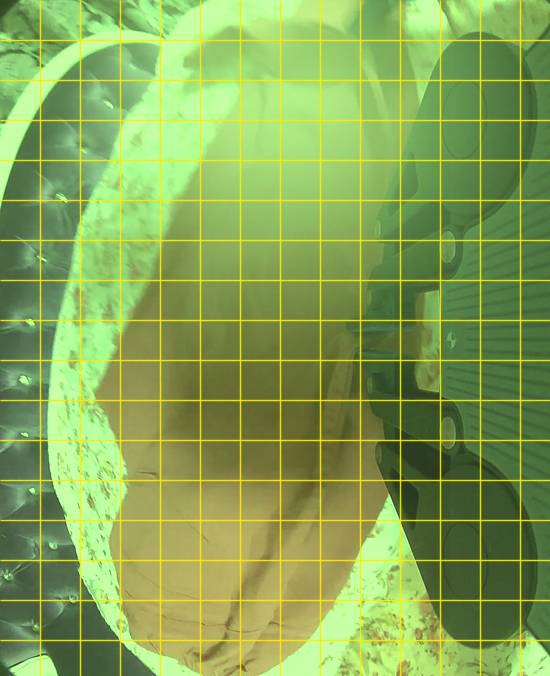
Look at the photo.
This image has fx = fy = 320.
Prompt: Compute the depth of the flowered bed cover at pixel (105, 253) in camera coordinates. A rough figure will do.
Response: 13 inches

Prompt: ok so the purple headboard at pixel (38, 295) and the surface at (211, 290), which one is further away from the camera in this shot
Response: The purple headboard at pixel (38, 295)

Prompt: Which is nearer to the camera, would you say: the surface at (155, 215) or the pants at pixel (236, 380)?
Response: The pants at pixel (236, 380)

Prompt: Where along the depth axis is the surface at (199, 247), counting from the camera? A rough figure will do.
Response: 9 inches

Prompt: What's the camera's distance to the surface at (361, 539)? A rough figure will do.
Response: 6 inches

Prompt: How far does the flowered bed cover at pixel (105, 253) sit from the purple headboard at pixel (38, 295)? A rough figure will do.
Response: 7 inches

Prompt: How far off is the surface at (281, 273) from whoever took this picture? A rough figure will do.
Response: 7 inches

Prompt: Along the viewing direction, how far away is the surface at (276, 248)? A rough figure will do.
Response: 8 inches

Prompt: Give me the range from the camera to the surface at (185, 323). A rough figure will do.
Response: 9 inches

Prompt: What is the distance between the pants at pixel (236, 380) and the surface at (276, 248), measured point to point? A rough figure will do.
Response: 3 inches

